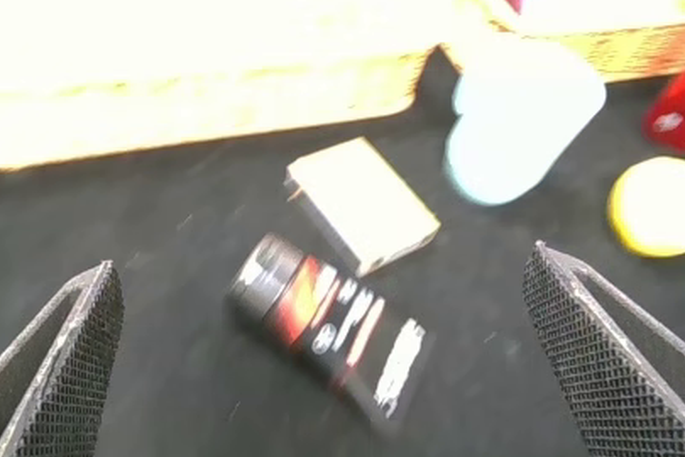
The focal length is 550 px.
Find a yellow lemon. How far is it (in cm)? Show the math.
Position in the image: (667, 202)
Opposite edges: (666, 158), (666, 256)
Apparent size = 256 - 158 = 98 px
Physical size: about 7.5 cm
Distance = focal length * physical size / apparent size = 550 * 7.5 / 98 = 42.1 cm
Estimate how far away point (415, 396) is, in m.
0.33
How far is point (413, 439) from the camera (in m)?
0.31
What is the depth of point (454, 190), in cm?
43.4
